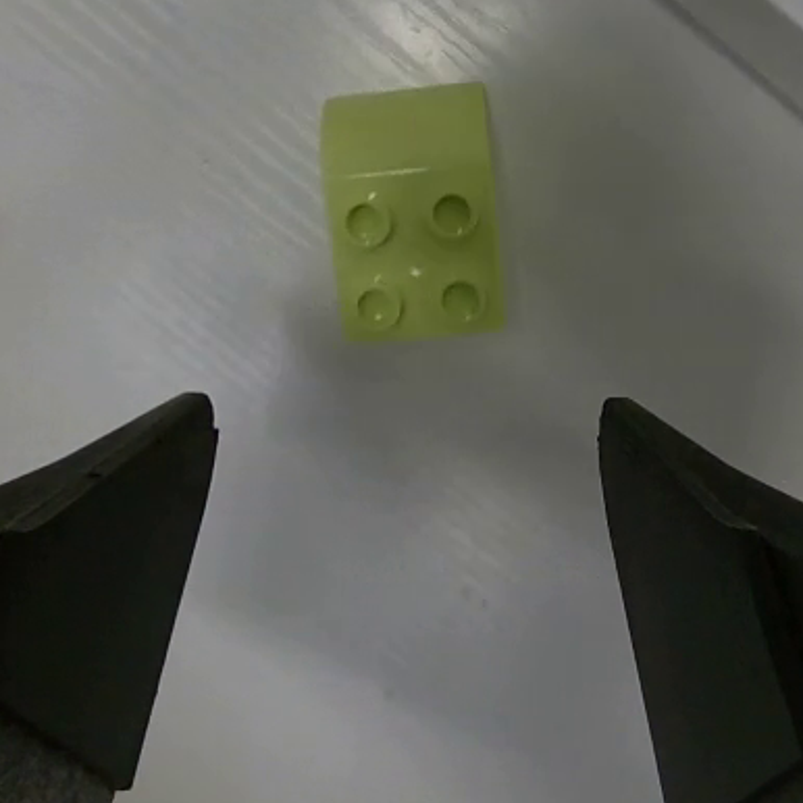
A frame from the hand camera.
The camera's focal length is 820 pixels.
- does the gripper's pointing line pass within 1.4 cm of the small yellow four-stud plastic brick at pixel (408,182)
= No.
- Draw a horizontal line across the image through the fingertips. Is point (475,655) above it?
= No.
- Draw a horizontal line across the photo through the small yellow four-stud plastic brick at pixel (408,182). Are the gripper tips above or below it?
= Below.
